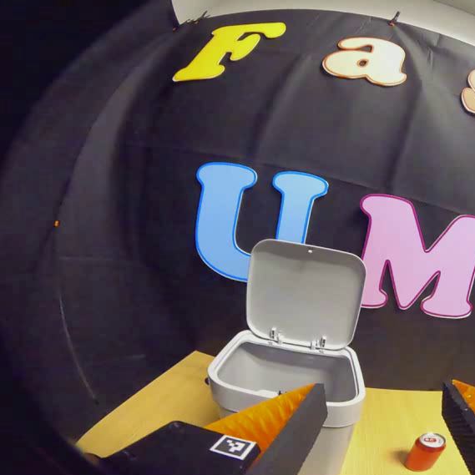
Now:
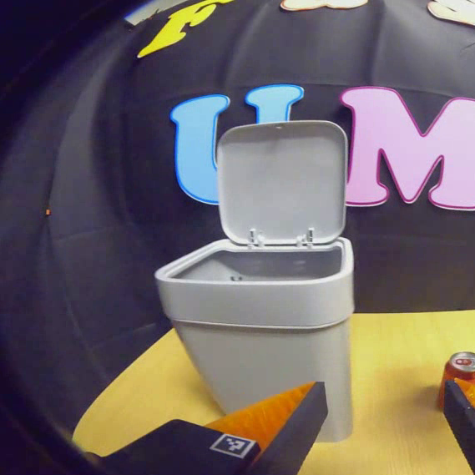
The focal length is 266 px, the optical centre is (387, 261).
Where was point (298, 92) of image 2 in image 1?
[323, 186]
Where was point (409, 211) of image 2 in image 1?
[402, 314]
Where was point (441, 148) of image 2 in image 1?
[439, 264]
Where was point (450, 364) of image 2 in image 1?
[419, 440]
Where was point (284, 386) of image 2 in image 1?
hidden
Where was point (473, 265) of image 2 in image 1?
[449, 357]
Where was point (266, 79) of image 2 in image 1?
[295, 163]
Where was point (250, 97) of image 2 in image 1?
[277, 180]
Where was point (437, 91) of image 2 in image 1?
[447, 206]
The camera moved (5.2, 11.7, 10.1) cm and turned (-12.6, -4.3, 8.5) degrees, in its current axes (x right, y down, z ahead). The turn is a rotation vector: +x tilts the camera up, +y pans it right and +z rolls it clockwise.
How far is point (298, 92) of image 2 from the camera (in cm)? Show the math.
Match in image 1: (323, 186)
Lens distortion: too large to triangulate
Depth by eye ≈ 43.9 cm
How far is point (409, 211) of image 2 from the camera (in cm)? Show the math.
Match in image 1: (402, 314)
Lens distortion: too large to triangulate
Depth by eye ≈ 60.3 cm
